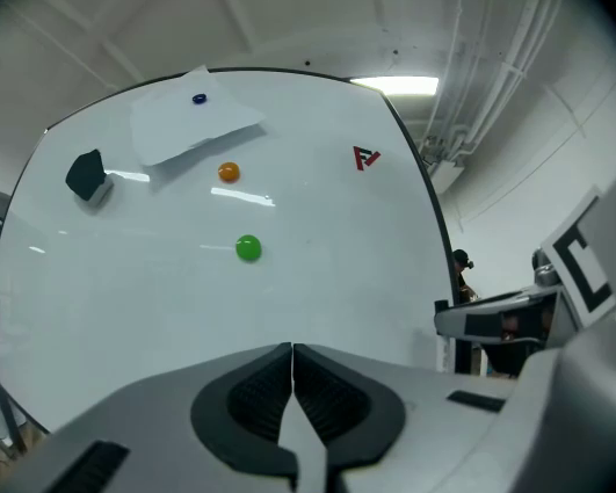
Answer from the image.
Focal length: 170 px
The distance between the lens and pixel <145, 363> is 136 mm.
The direct distance between pixel <175, 173> and pixel <363, 193> works out to 292 mm.
Given pixel <334, 165> and pixel <427, 154>, the farther one from the lens is pixel <427, 154>.
The camera is separated from pixel <426, 283> by 251 mm.
